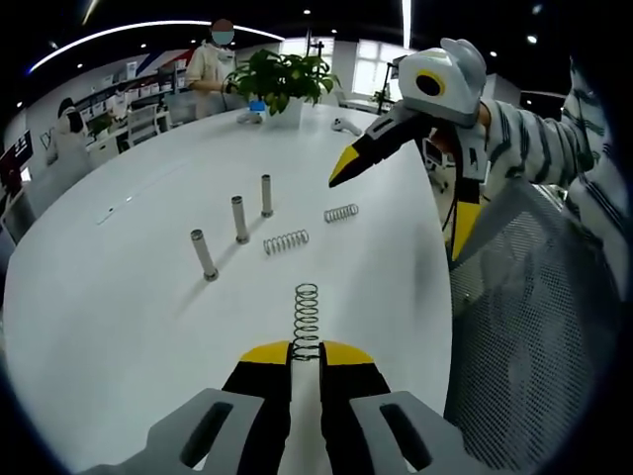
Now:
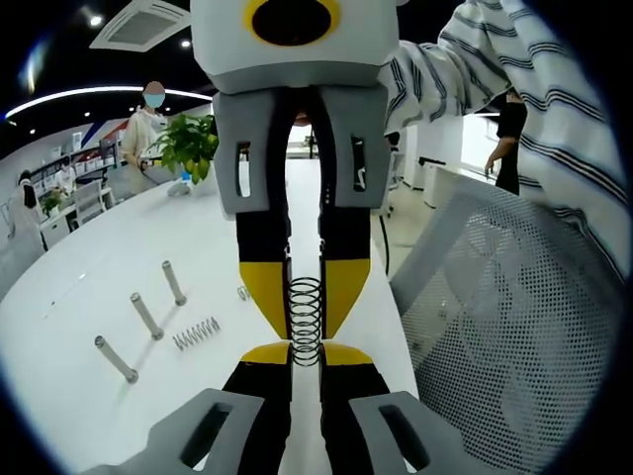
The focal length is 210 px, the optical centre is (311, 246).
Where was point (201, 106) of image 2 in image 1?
[271, 43]
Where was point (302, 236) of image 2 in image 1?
[376, 183]
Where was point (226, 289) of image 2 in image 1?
[311, 211]
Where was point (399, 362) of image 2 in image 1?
[443, 306]
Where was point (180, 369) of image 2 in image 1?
[265, 271]
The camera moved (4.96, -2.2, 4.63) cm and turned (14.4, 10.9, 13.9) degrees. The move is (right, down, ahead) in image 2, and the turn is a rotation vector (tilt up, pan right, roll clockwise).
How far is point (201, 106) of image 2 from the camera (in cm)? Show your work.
In image 1: (271, 43)
Lens distortion: too large to triangulate
Estimated depth: about 442.3 cm
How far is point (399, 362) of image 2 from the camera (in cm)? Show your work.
In image 1: (443, 306)
Lens distortion: too large to triangulate
Estimated depth: about 15.9 cm
